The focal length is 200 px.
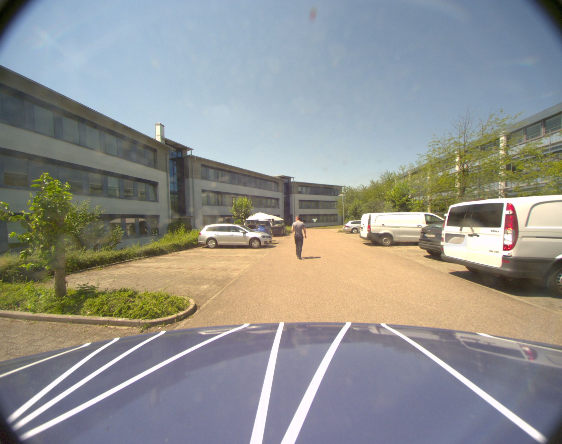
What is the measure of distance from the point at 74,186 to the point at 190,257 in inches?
412

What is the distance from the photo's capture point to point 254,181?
33338 mm

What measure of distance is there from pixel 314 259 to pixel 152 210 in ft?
56.4

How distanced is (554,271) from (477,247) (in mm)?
1027

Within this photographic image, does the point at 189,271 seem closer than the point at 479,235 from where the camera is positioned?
No

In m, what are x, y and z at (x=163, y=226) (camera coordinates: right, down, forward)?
(-11.97, 0.24, 19.97)

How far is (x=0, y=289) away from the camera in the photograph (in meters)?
4.57

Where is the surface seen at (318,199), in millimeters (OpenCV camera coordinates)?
(8535, -5676, 45985)

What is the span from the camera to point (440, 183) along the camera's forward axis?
16272 mm

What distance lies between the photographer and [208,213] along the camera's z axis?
83.3 ft

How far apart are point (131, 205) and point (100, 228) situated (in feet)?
32.0

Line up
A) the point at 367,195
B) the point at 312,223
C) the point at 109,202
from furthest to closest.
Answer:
the point at 312,223
the point at 367,195
the point at 109,202

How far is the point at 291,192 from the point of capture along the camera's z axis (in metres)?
42.6

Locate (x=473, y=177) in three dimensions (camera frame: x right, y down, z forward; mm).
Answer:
(16956, -4098, 17483)

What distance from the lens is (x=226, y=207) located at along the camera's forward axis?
2781 cm

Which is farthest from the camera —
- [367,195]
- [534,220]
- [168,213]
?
[367,195]

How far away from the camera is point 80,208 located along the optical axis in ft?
42.3

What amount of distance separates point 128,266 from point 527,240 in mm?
11171

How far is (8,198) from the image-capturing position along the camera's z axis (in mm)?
9910

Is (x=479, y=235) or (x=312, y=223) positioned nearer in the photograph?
(x=479, y=235)

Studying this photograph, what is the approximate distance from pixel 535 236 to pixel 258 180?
32466 mm

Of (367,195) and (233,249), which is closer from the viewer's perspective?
(233,249)

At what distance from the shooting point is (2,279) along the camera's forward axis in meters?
4.72
